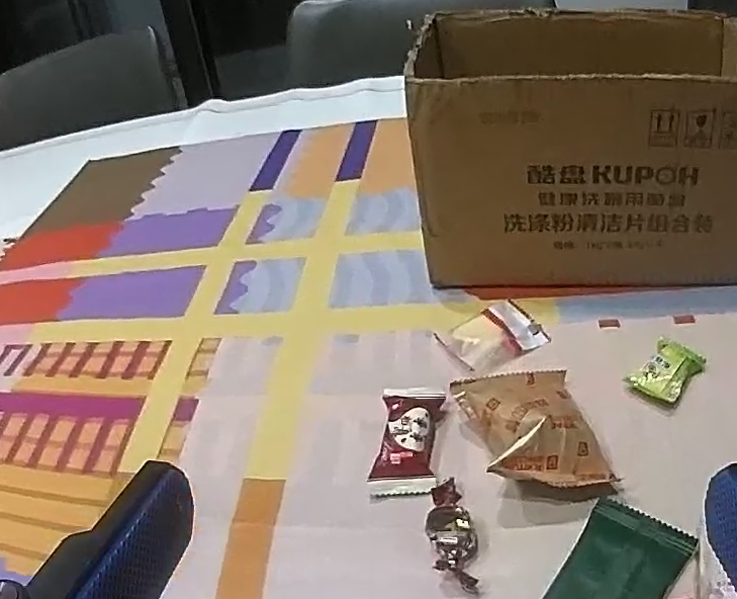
[request] Which one is closer up, the tan wrapper at (538, 428) or the patterned tablecloth at (133, 302)? Format: JSON
[reply] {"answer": "tan wrapper"}
[request] camera distance: the twisted foil candy at (454, 531) less than the dark red packet at (406, 433)? Format: JSON
[reply] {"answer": true}
[request] Can you estimate how far the small green sweet at (664, 372) is from the tan wrapper at (538, 428) in cm? A rough figure will do. Format: JSON
[reply] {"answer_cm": 10}
[request] Could you estimate how far the cardboard box at (604, 165) is from the camera in cm? A rough figure will do. Format: JSON
[reply] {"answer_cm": 33}
[request] Compared with point (697, 167), is point (13, 279) closer to the camera? Format: JSON
[reply] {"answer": false}
[request] What's the distance to point (696, 588) from the camera position in cm? A rough figure will do. Format: JSON
[reply] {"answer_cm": 23}
[request] How distant is the patterned tablecloth at (133, 302) from the dark red packet at (406, 433) in cm? A rough figure will do. Format: JSON
[reply] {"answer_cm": 28}
